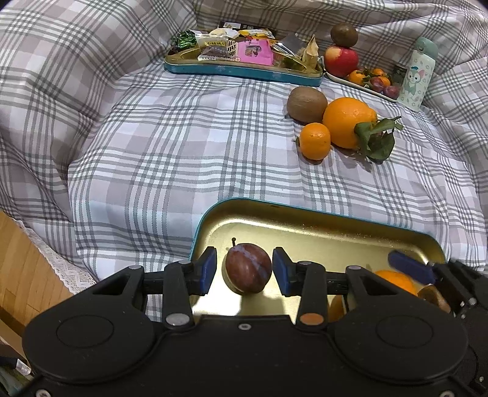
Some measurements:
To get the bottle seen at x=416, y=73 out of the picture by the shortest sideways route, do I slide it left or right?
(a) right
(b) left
a
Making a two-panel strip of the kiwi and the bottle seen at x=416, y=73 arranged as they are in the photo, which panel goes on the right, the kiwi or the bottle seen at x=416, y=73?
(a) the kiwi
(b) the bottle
b
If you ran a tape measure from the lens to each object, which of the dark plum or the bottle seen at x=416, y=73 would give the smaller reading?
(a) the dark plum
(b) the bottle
a
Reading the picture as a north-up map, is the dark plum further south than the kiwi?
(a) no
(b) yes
b
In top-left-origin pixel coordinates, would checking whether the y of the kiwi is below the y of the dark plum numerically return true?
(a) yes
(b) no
a
